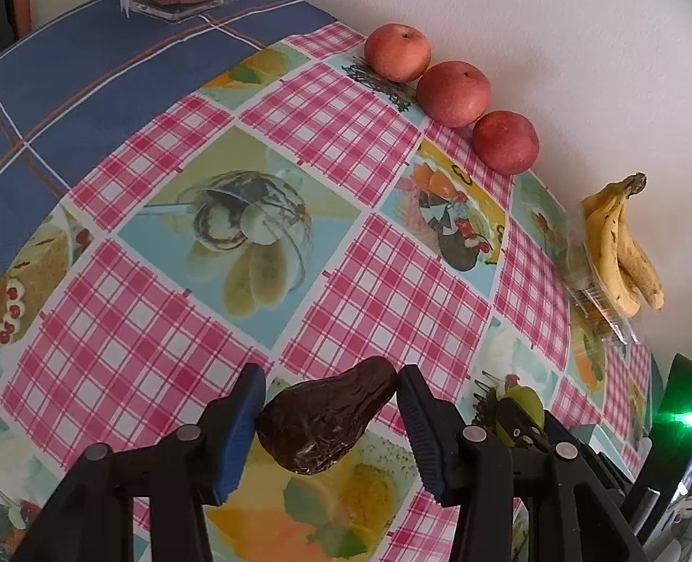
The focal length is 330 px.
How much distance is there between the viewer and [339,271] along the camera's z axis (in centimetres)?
20.4

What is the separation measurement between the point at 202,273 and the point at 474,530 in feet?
0.56

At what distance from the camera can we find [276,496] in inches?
5.71

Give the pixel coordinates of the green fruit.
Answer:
(528, 402)

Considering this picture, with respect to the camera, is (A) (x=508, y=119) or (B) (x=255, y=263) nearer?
(B) (x=255, y=263)

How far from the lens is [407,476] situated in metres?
0.18

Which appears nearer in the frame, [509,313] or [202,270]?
[202,270]

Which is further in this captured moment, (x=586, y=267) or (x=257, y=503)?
(x=586, y=267)

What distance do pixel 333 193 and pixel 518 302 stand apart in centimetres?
18.8

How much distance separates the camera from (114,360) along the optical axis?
133 mm

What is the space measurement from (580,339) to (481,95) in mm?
288

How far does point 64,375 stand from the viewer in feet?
0.39

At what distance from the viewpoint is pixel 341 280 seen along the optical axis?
203 millimetres

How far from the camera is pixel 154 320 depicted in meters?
0.15

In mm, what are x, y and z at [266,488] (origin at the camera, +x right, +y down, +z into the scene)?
(-41, 111, 145)

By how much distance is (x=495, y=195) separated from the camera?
0.31 meters

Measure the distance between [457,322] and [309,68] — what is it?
0.26 meters

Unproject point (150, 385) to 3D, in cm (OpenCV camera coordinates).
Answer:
(-9.9, 5.3, 13.8)
